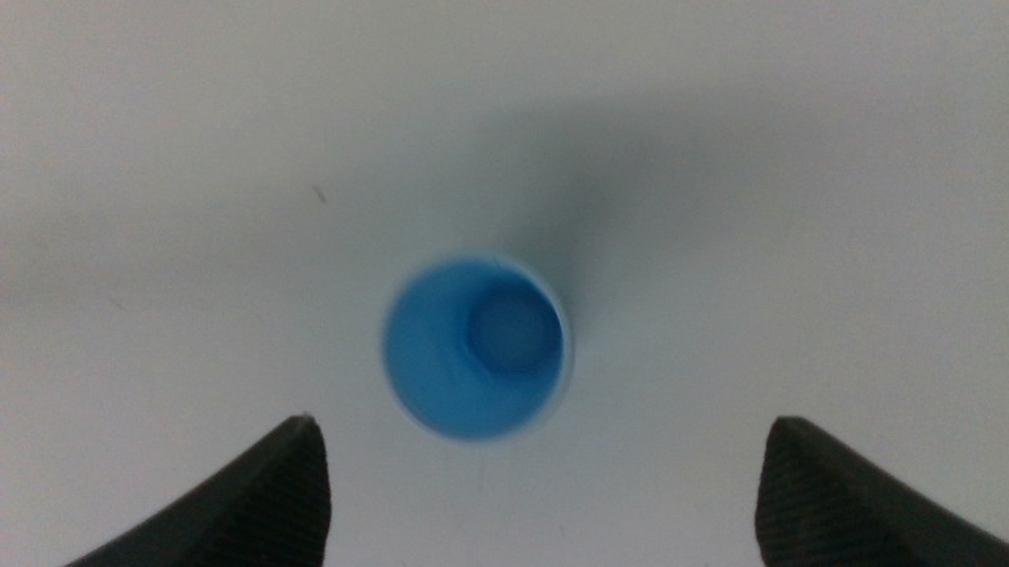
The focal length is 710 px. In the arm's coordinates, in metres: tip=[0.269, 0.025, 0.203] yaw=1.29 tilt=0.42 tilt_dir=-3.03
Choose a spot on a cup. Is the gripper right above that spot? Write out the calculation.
Cup: pixel (475, 347)
Where the gripper would land: (594, 376)
Offset right in the picture ~ -0.052 m
Offset up in the picture ~ 0.013 m
Picture right, in the arm's axes = (cos(yaw), sin(yaw)) = (cos(1.29), sin(1.29)) = (0.277, 0.961)
Picture up, in the arm's axes = (-sin(yaw), cos(yaw)) = (-0.961, 0.277)
Move = offset right * picture right + offset up * picture up = -0.052 * (0.277, 0.961) + 0.013 * (-0.961, 0.277) = (-0.027, -0.046) m
New position = tip + move = (0.269, 0.025) + (-0.027, -0.046) = (0.242, -0.021) m
Distance to move = sqrt((-0.027)**2 + (-0.046)**2) = 0.053 m
Lined up (within 0.02 m)? 0.053 >= 0.02, so no
